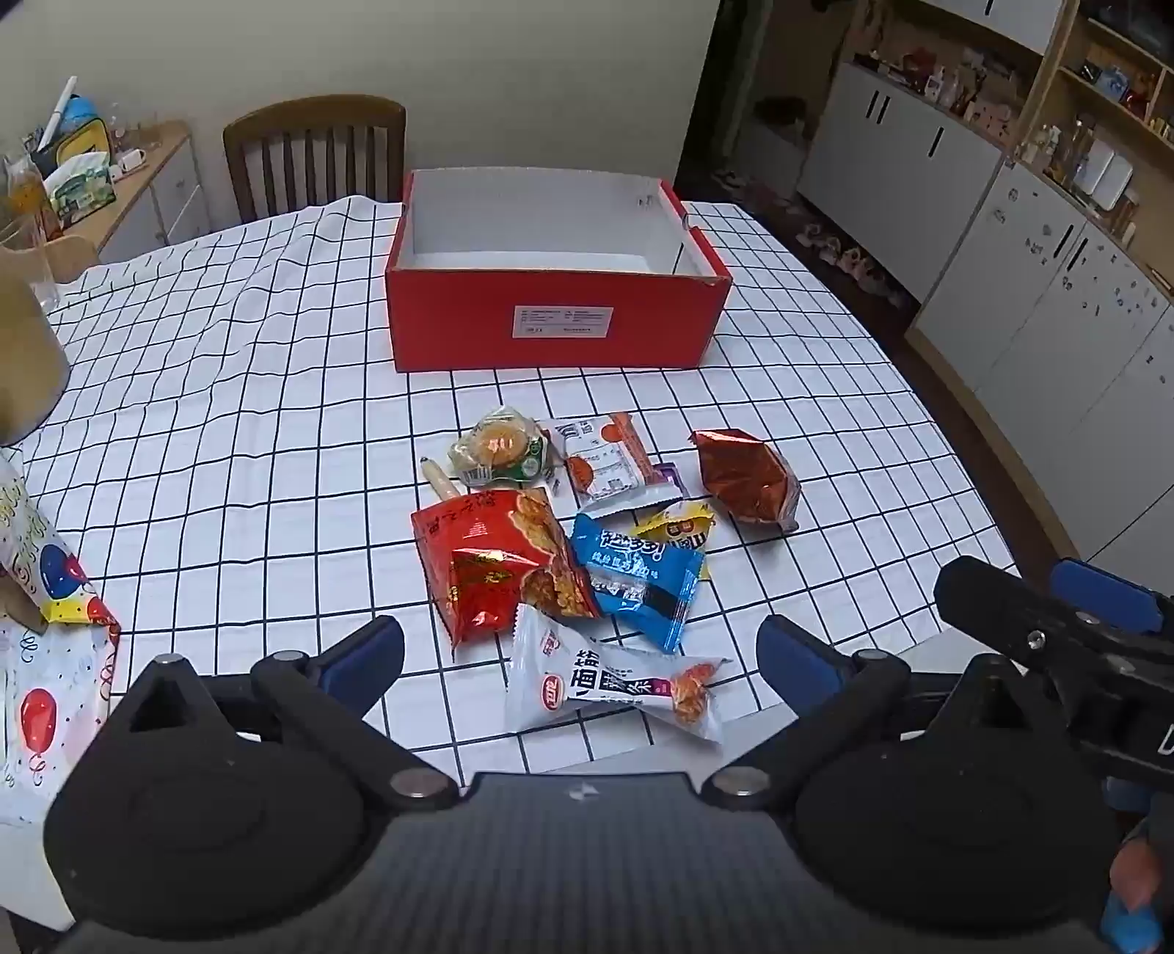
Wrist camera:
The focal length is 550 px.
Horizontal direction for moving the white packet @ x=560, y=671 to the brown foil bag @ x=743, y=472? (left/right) Right
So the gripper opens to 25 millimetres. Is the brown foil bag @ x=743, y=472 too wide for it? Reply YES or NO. YES
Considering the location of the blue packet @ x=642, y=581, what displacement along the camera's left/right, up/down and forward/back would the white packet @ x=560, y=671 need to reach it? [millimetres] 50 millimetres to the right; 42 millimetres up; 49 millimetres forward
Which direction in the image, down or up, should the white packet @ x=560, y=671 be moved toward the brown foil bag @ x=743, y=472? Up
